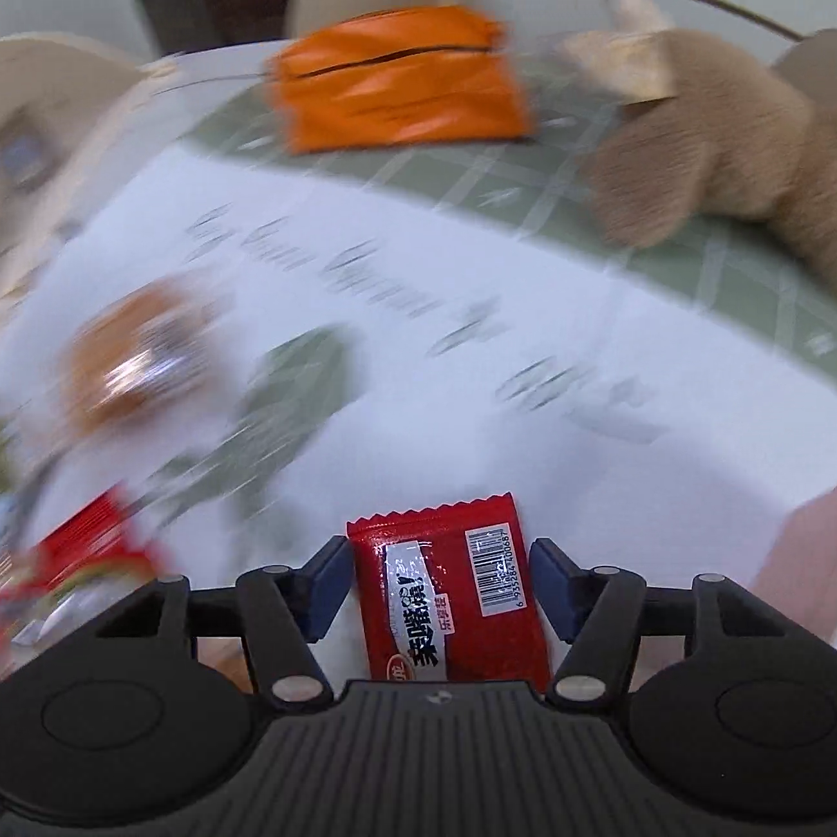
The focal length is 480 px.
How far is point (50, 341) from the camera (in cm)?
21.5
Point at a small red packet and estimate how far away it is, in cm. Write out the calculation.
Position in the image: (445, 594)
Edge pixels: (362, 619), (531, 591)
Size in pixels = √((531 - 362)² + (619 - 591)²) = 171 px
Actual size ≈ 4.6 cm
Depth = focal length × actual size / size in pixels = 480 × 4.6 / 171 = 12.9 cm
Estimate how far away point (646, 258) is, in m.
0.202
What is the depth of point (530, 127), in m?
0.246
